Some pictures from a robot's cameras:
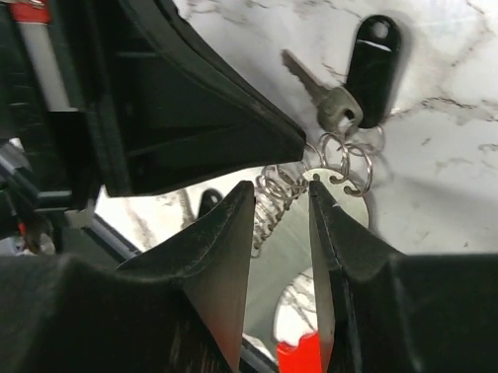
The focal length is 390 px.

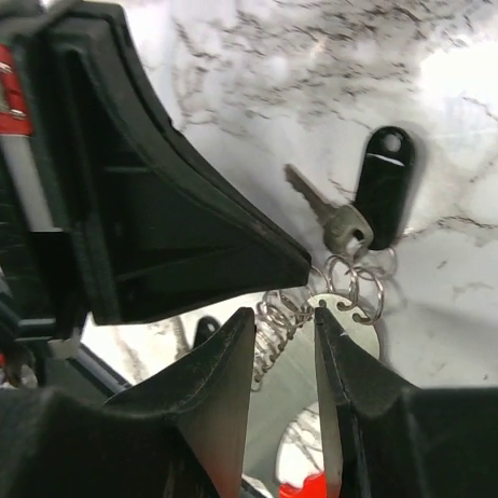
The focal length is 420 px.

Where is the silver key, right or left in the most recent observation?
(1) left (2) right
(2)
